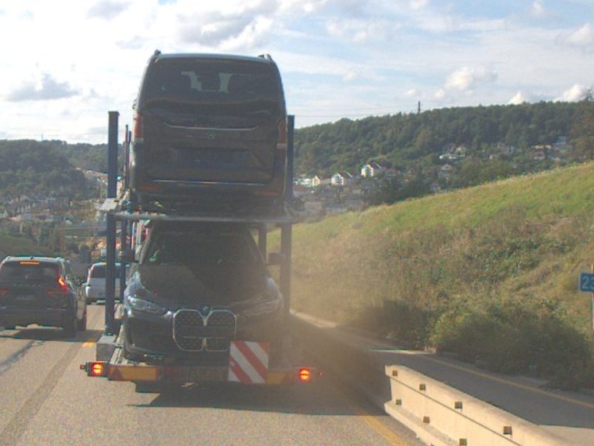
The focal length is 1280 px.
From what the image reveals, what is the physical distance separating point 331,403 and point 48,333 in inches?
565

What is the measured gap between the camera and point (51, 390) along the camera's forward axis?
15248 millimetres

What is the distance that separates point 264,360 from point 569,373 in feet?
21.5

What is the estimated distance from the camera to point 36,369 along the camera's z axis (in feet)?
59.9

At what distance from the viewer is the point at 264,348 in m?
13.7

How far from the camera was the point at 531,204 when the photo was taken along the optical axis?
57.2 m

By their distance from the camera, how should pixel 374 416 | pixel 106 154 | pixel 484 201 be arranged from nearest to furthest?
1. pixel 374 416
2. pixel 106 154
3. pixel 484 201

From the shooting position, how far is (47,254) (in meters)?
25.7

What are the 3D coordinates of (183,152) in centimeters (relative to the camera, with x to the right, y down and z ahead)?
(-128, -76, 1441)

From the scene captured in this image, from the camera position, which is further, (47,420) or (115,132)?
(115,132)

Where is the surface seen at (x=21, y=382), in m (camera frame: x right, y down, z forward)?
(-3.54, 1.96, 16.25)

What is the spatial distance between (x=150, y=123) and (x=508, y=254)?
2777 cm

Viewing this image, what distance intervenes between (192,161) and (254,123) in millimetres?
797

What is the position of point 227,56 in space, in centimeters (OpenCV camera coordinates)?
(-79, -178, 1445)

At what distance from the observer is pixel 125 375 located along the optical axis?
45.3 feet

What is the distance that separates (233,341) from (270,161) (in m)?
2.18

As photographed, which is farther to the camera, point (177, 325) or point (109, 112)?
point (109, 112)

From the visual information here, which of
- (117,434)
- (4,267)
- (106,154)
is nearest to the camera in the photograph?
(117,434)

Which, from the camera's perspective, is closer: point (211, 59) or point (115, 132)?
point (211, 59)

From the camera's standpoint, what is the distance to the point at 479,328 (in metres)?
22.4

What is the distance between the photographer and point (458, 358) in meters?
21.7

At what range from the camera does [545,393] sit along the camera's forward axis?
631 inches

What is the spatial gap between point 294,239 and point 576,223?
1033 inches
